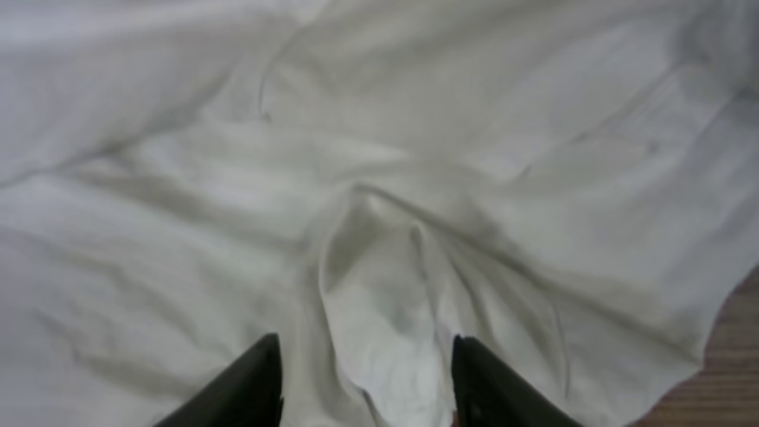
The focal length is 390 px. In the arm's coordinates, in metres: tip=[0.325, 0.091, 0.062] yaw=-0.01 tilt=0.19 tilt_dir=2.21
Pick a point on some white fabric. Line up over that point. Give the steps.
White fabric: at (368, 177)
Where the gripper would land: (396, 248)
Offset right in the picture ≈ -0.012 m
Offset up in the picture ≈ 0.030 m
Picture right, in the arm's axes = (cos(yaw), sin(yaw)) = (cos(-0.01), sin(-0.01)) = (1.000, -0.010)
Picture up, in the arm's axes = (-sin(yaw), cos(yaw)) = (0.010, 1.000)
Move = offset right * picture right + offset up * picture up = -0.012 * (1.000, -0.010) + 0.030 * (0.010, 1.000) = (-0.012, 0.030) m
Target = tip + move = (0.325, 0.091) + (-0.012, 0.030) = (0.313, 0.121) m
Length of the move = sqrt((-0.012)^2 + 0.030^2) = 0.032 m
Lined up before moving (within 0.02 m)? 0.032 >= 0.02, so no
